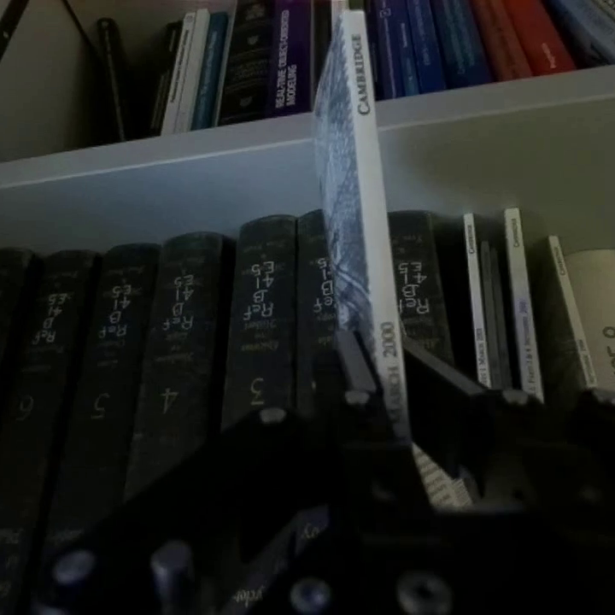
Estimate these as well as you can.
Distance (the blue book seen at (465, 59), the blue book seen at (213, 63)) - 27.0 centimetres
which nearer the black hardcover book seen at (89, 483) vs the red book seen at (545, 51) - the black hardcover book
